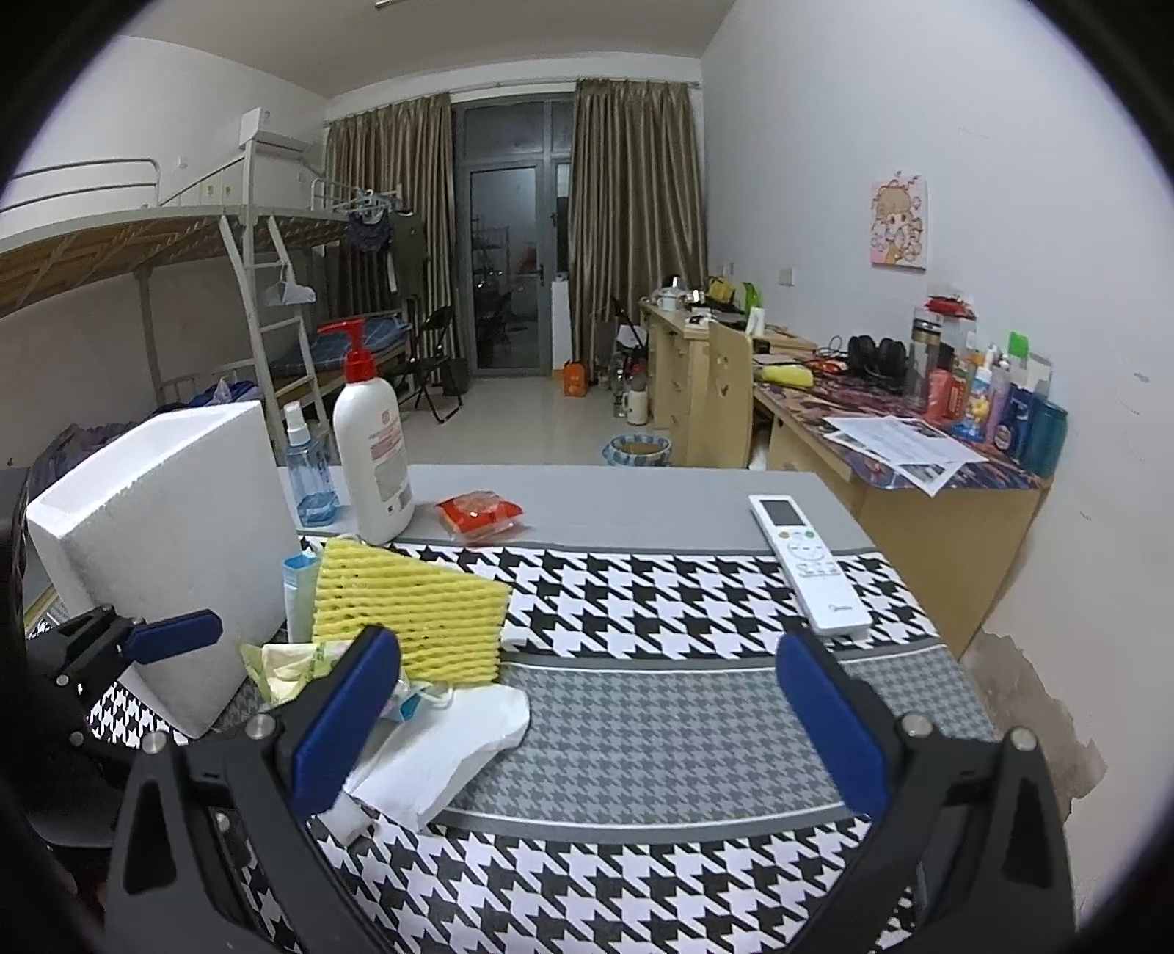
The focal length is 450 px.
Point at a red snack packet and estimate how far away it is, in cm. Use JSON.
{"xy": [478, 514], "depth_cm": 38.4}
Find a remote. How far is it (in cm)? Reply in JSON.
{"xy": [829, 601], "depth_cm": 29.0}
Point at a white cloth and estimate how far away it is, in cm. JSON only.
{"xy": [413, 766], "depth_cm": 19.4}
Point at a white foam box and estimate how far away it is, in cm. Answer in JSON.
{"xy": [210, 551], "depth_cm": 20.5}
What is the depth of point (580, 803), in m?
0.188
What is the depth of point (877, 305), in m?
1.160
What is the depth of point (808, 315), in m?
1.679
